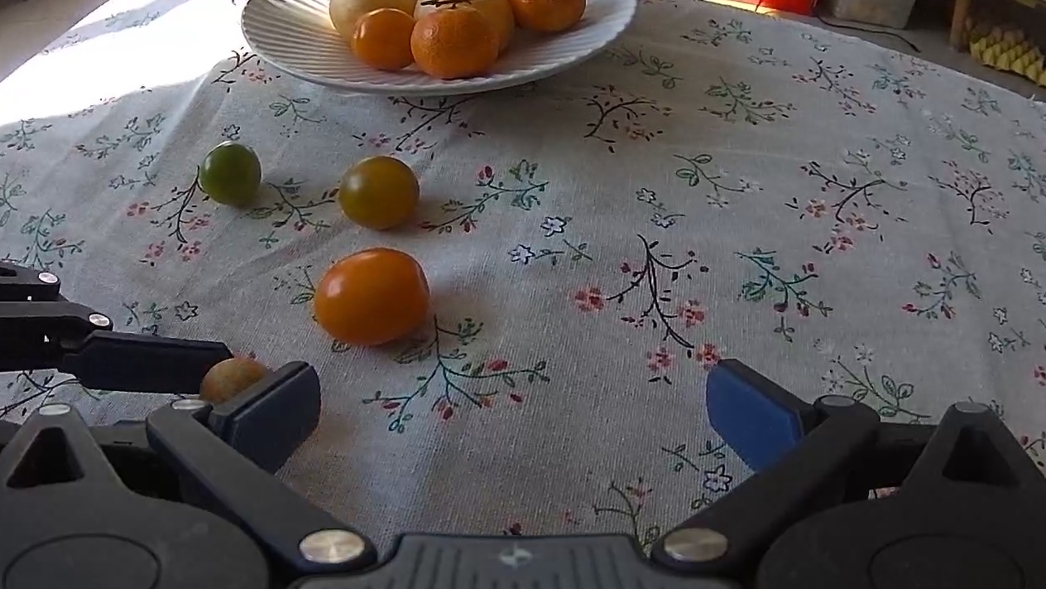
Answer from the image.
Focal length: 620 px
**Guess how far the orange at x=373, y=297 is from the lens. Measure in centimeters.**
18.4 centimeters

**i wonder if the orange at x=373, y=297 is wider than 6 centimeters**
no

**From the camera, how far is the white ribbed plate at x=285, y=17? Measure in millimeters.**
302 millimeters

